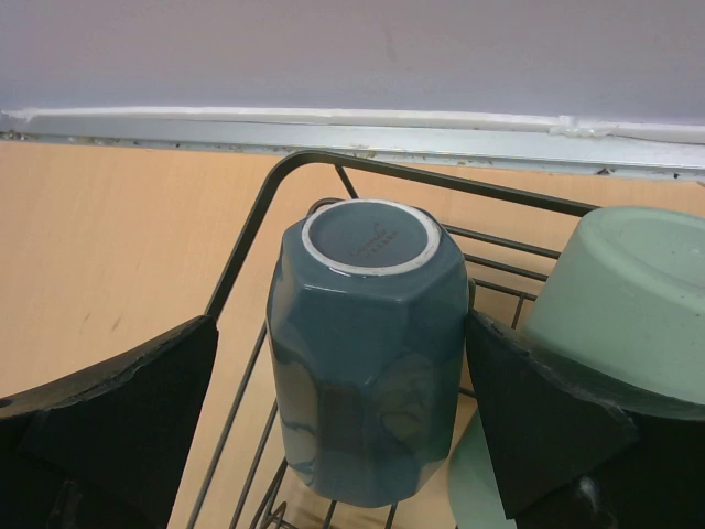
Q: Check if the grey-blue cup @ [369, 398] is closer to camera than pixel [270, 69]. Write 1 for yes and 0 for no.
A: 1
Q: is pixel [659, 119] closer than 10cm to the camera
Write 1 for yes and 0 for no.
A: 0
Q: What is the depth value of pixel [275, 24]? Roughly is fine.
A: I'd say 27cm.
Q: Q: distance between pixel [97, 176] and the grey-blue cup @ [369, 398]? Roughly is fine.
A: About 39cm apart.
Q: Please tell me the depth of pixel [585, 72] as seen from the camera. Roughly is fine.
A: Approximately 24cm.
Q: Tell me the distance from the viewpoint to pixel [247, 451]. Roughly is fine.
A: Depth: 30cm.
